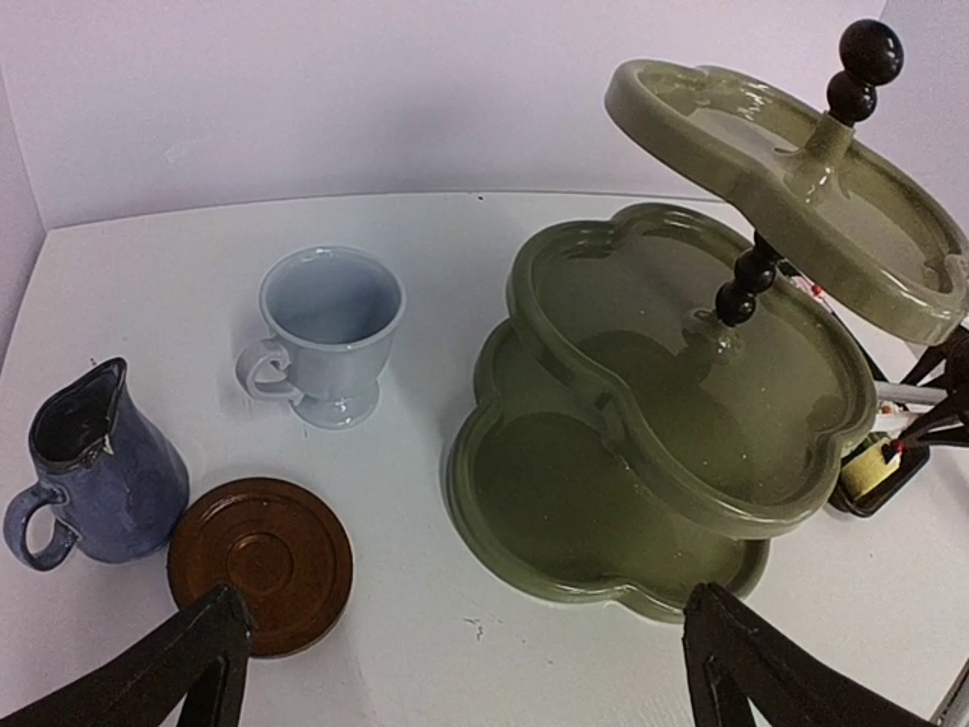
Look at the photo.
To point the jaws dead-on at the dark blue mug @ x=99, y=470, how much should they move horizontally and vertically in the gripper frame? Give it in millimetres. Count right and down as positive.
-186, 53
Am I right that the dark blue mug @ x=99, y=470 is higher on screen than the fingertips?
yep
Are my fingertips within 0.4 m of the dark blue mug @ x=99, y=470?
yep
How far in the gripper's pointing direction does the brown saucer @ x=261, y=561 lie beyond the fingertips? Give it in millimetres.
126
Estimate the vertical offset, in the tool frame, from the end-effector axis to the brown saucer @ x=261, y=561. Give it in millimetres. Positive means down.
133
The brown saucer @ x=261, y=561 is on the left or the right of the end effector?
left
